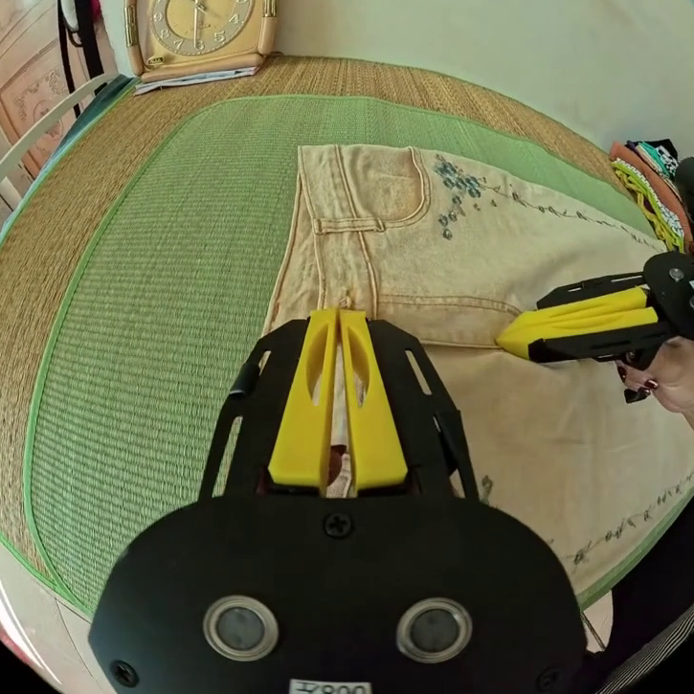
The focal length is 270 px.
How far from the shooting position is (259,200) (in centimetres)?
23.6

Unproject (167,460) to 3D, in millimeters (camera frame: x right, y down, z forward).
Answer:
(-127, 84, 158)

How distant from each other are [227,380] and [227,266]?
0.325 feet

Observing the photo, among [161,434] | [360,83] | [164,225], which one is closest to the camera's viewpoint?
[161,434]

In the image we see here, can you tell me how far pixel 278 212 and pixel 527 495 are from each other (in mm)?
324

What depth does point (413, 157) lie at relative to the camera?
249mm

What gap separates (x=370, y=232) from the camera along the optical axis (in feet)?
0.738

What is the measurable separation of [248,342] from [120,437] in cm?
13.1

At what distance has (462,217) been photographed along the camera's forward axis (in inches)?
9.58

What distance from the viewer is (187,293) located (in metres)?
0.199

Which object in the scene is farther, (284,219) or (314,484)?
(284,219)

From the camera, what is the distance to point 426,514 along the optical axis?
2.05 inches

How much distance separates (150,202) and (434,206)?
312mm

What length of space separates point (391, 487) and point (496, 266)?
0.778 ft

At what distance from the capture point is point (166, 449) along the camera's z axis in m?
0.160

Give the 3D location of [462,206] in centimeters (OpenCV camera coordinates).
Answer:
(12.5, -14.7, 24.7)

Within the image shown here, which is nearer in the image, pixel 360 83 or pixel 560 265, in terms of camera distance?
pixel 560 265

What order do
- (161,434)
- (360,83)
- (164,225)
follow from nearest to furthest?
(161,434)
(164,225)
(360,83)

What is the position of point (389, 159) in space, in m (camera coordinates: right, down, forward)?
(0.049, -0.208, 0.252)

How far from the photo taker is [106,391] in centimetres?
16.3

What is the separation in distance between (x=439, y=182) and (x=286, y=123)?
0.761ft

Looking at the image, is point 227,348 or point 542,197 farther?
point 542,197

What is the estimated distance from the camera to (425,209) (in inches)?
9.35
